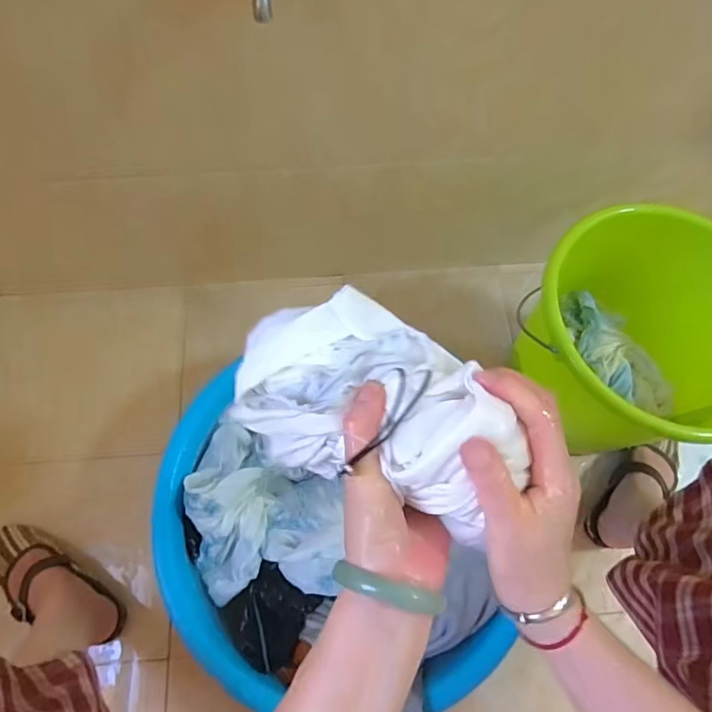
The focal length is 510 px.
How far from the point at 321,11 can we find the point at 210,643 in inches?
28.65

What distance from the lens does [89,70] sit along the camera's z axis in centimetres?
60.1

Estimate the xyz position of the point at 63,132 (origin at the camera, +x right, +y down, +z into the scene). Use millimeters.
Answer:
(-377, -287, 655)

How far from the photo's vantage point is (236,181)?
0.785 metres

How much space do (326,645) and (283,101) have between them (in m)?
0.627

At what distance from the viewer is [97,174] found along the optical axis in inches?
27.91

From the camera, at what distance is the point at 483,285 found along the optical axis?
3.180 feet

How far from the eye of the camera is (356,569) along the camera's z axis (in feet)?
0.928

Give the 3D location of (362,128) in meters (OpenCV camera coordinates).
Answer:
(0.008, -0.308, 0.691)

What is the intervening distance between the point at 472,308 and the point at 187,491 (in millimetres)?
587

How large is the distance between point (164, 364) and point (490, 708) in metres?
0.734

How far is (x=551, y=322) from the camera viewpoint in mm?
619

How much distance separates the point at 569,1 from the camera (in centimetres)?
53.6

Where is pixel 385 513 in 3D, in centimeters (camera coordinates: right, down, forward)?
(1.7, 9.0, 29.1)

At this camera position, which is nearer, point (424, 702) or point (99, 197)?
point (424, 702)

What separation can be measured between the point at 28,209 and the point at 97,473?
0.411 m

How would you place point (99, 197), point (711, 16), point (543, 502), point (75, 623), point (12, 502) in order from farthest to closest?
point (12, 502) > point (99, 197) > point (75, 623) > point (711, 16) > point (543, 502)

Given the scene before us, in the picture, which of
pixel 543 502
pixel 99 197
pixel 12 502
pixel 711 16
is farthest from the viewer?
pixel 12 502

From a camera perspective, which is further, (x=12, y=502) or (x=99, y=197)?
(x=12, y=502)

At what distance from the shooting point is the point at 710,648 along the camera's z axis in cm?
40.8

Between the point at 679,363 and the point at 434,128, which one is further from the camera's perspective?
the point at 679,363

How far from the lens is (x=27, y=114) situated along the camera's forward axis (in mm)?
627

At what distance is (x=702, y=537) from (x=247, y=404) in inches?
18.60
